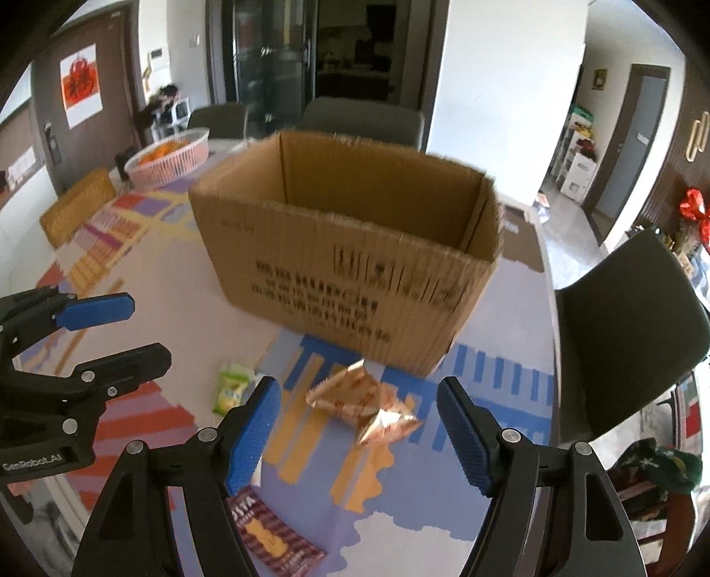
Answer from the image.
(1) How far into the scene is the spot at pixel (227, 355), counting from the camera?
(1) 0.397 m
(2) 0.253 m
Solution: (2) 0.253 m
(2) Can you tell me whether the spot at pixel (450, 175) or the spot at pixel (199, 226) is closer to the camera?
(1) the spot at pixel (199, 226)
(2) the spot at pixel (450, 175)
Solution: (1) the spot at pixel (199, 226)
(3) Is the spot at pixel (454, 363) or is the spot at pixel (418, 244) the farther one from the camera?
(1) the spot at pixel (418, 244)
(2) the spot at pixel (454, 363)
Solution: (2) the spot at pixel (454, 363)
(4) Which is the far one, the spot at pixel (147, 318) or the spot at pixel (567, 454)?
(1) the spot at pixel (147, 318)
(2) the spot at pixel (567, 454)
Solution: (1) the spot at pixel (147, 318)
(5) Work out how far the spot at pixel (227, 355) is from the spot at pixel (418, 244).
(1) 0.217 m
(2) 0.414 m
Solution: (1) 0.217 m
(6) Let me check the distance from the spot at pixel (567, 454) to the spot at pixel (454, 363).
(1) 0.205 m
(2) 0.440 m
(3) 0.095 m
Solution: (1) 0.205 m
